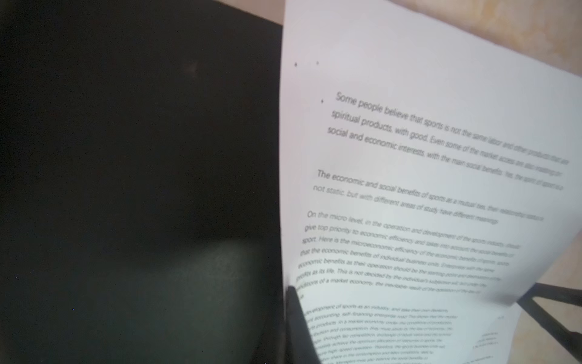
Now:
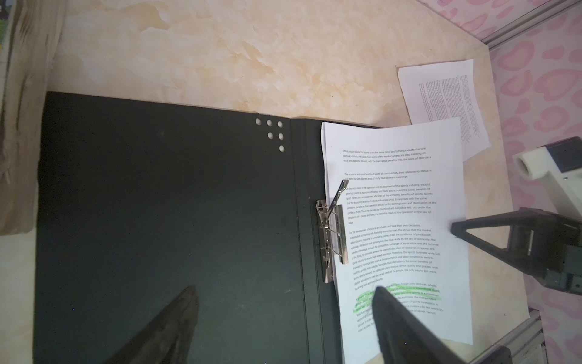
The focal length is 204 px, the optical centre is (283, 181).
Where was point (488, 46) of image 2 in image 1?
out of view
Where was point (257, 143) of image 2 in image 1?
hidden
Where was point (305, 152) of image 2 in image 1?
hidden
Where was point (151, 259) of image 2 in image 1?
[149, 300]
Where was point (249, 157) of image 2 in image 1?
hidden
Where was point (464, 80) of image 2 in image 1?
out of view
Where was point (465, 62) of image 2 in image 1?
out of view
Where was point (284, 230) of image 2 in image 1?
hidden
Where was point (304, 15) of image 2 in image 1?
out of view
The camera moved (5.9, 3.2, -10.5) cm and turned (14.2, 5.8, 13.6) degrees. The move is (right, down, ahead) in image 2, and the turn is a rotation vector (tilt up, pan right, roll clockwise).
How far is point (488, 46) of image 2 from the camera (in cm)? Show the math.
Match in image 1: out of view, so can't triangulate
Depth by eye ≈ 62.0 cm
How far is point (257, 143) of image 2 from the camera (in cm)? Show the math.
Match in image 1: hidden, so can't triangulate
Depth by eye ≈ 24.5 cm
